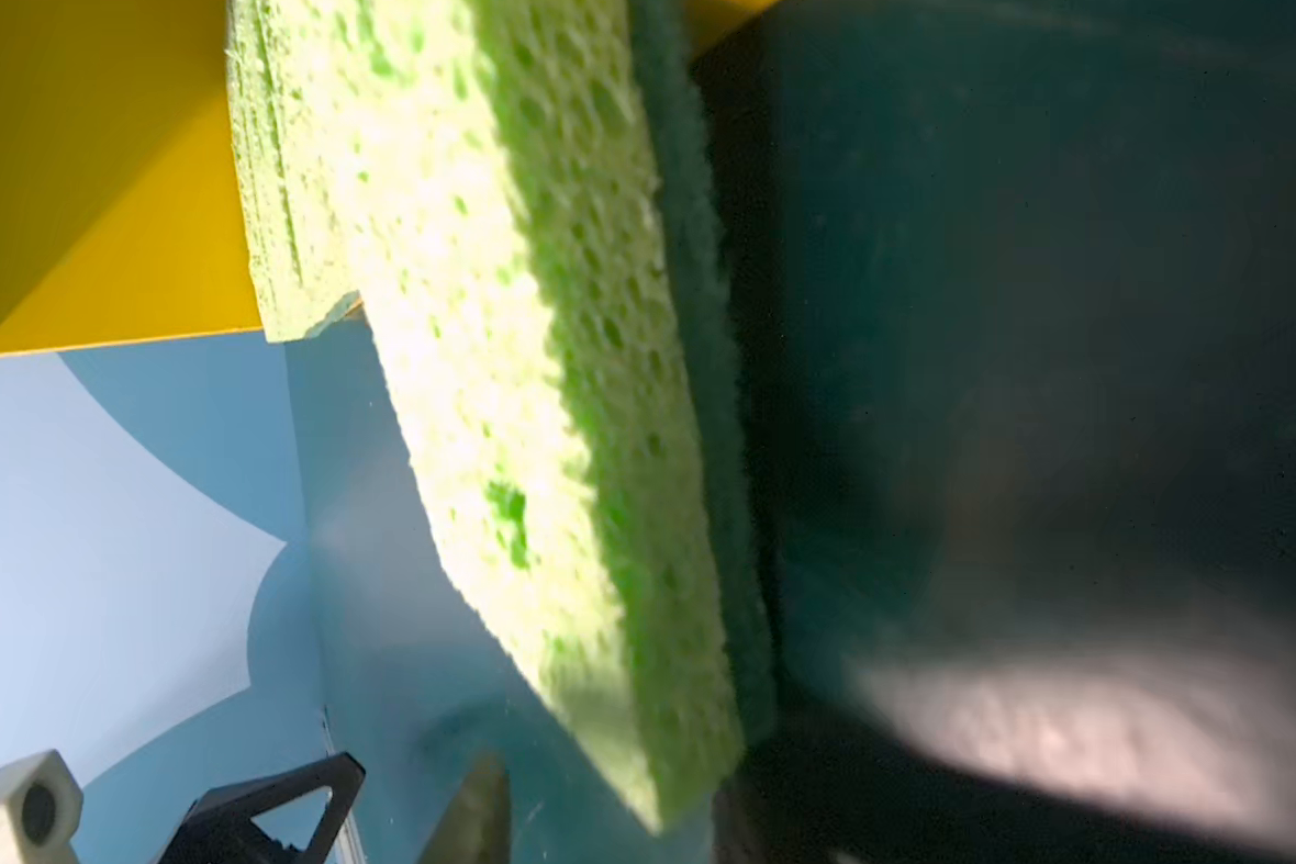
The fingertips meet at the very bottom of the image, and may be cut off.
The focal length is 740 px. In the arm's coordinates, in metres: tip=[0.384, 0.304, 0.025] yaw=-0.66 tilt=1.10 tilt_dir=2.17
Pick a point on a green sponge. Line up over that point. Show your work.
Green sponge: pixel (472, 54)
Spot straight below the gripper: (703, 738)
Gap right in the image ≈ 0.013 m, ignoring height (the point only appears left of the landing spot because of the viewpoint)
Gap up in the image ≈ 0.080 m
Image right, in the arm's axes = (cos(yaw), sin(yaw)) = (cos(-0.66), sin(-0.66)) = (0.790, -0.613)
Image up, in the arm's axes = (-sin(yaw), cos(yaw)) = (0.613, 0.790)
Move = gap right · image right + gap up · image up = 0.013 · (0.790, -0.613) + 0.080 · (0.613, 0.790) = (0.059, 0.055) m
New position = tip + move = (0.384, 0.304) + (0.059, 0.055) = (0.443, 0.359) m
Length of the move = √(0.059² + 0.055²) = 0.081 m
Lined up already (within 0.02 m)? 0.081 ≥ 0.02, so no
